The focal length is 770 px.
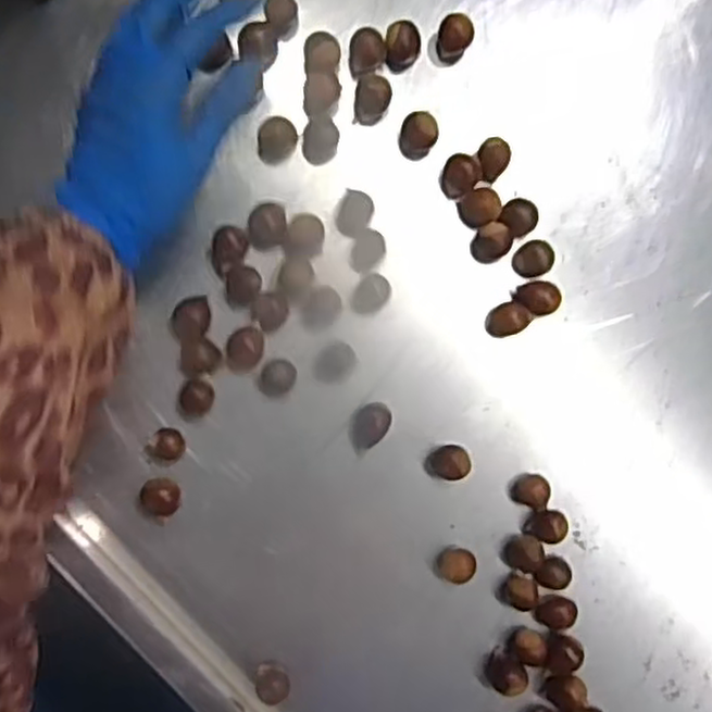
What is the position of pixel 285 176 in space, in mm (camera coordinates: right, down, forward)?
(-43, -107, 480)

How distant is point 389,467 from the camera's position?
0.472 metres

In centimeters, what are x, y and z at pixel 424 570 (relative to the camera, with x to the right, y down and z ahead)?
(4.3, 13.5, 47.1)

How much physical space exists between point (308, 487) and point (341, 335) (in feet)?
0.316

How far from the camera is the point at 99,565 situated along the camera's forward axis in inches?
17.47

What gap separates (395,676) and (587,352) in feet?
0.777

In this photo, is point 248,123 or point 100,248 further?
point 248,123

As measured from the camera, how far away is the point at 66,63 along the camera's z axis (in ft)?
1.576

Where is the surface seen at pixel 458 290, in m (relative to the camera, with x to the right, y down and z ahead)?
(0.063, -0.039, 0.481)

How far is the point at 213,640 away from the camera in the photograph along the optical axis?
460 mm

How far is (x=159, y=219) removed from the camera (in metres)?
0.397

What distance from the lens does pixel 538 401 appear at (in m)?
0.482

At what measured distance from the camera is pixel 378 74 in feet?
1.597

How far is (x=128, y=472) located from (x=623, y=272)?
331 millimetres

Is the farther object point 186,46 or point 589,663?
point 589,663

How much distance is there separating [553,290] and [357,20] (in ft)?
0.681

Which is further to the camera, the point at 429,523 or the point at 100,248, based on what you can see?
the point at 429,523

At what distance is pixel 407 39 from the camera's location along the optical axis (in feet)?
1.568

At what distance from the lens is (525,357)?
0.481m

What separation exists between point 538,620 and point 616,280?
8.68 inches

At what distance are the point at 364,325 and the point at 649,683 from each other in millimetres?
296
